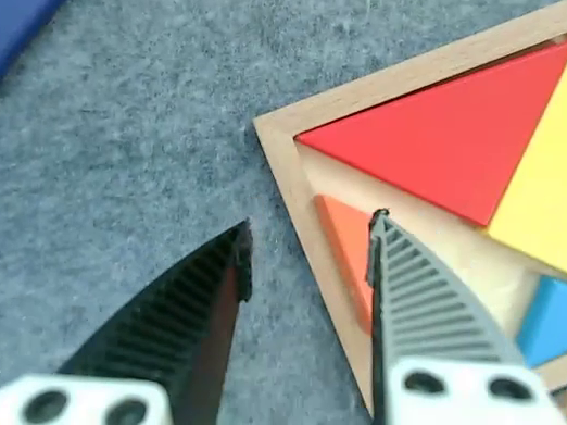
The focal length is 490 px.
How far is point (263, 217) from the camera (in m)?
0.164
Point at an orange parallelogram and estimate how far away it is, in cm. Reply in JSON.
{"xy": [342, 235], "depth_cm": 15.6}
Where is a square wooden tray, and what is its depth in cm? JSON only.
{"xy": [421, 66], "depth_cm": 15.8}
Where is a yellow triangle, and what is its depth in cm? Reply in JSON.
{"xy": [562, 197], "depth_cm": 16.0}
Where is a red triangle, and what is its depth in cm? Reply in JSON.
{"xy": [453, 137], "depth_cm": 15.8}
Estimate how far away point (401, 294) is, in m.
0.099
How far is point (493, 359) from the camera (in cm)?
8.0
